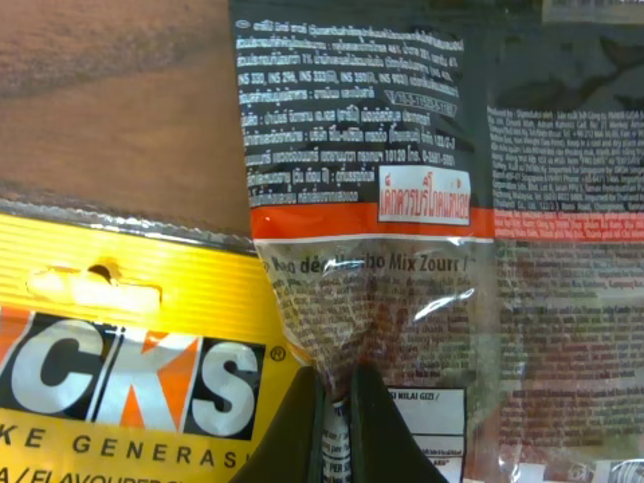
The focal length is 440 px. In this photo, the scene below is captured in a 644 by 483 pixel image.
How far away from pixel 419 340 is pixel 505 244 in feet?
0.103

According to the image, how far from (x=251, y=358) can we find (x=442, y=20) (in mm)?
93

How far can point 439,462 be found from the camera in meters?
0.096

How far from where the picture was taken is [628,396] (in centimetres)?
10.7

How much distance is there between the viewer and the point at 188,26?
0.104 metres

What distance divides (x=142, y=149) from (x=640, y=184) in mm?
126

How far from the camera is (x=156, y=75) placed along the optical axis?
104mm

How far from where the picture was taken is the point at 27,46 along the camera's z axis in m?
0.101

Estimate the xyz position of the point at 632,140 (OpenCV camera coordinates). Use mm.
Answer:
(81, -26, 111)

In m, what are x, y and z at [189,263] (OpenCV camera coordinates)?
(-0.030, 0.005, 0.099)

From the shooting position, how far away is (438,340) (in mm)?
100

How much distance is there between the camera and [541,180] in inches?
4.21

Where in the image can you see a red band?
(468, 213)

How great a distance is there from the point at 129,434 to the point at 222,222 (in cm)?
5.0

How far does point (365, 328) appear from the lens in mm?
97
